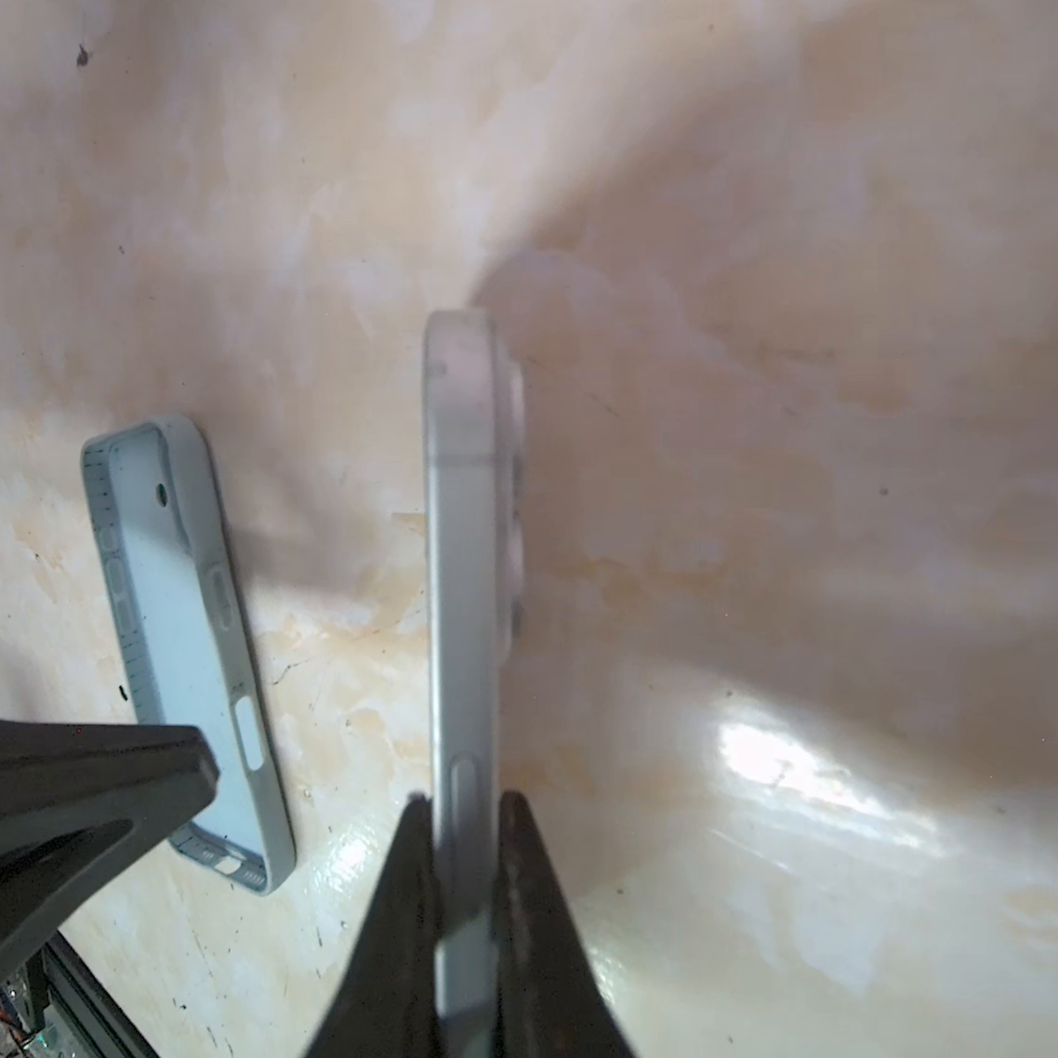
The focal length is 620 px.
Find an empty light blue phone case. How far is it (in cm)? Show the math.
Pixel: (188, 638)
Opposite edges: (137, 425), (237, 885)
Size in the image = √((237 - 137)² + (885 - 425)²) = 471 px
Physical size ≈ 15.5 cm
Distance from the camera = focal length × physical size / size in the image = 620 × 15.5 / 471 = 20.4 cm
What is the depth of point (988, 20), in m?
0.078
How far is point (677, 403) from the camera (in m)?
0.108
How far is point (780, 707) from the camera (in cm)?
10.6
